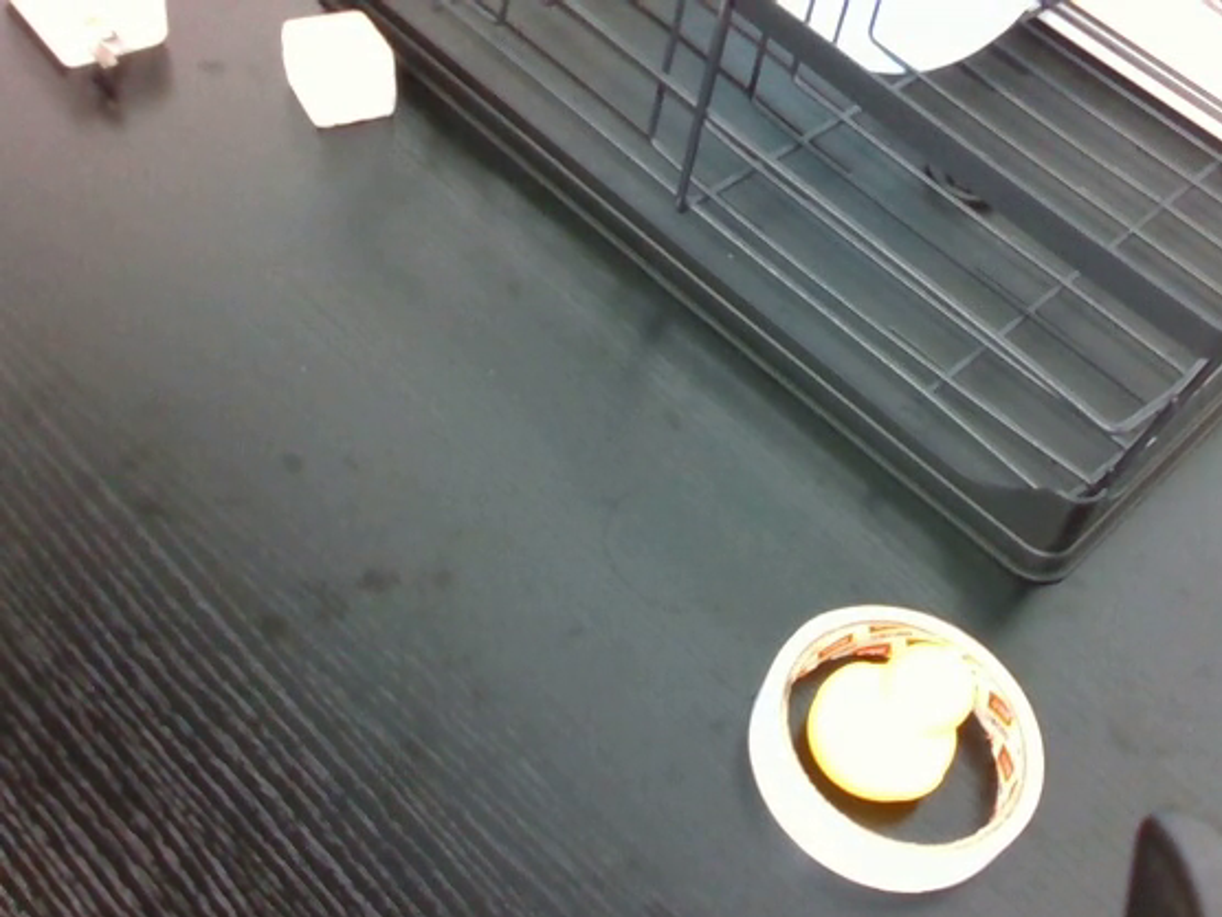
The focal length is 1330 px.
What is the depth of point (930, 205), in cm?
58.4
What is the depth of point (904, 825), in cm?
41.8
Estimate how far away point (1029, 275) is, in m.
0.572
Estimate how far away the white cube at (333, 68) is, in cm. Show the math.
Actual size ≈ 4.4 cm
Opposite edges: (287, 77), (395, 57)
Size in the image = √((395 − 287)² + (77 − 57)²) = 110 px
Depth = focal length × actual size ÷ size in the image = 1330 × 4.4 ÷ 110 = 53.2 cm
